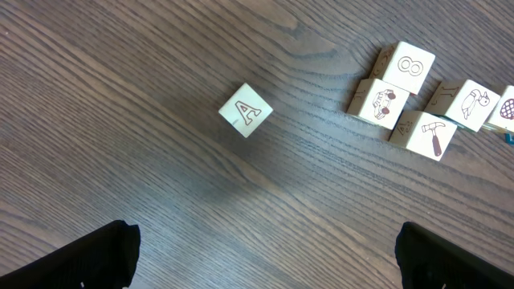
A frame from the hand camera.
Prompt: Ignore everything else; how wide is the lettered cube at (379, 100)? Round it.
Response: about 4 cm

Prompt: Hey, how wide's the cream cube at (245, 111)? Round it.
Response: about 3 cm

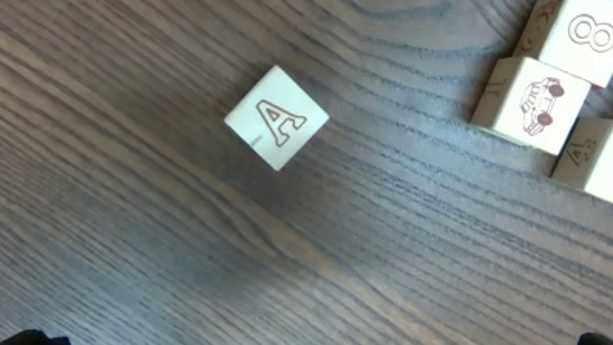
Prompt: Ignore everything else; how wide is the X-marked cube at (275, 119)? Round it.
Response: about 3 cm

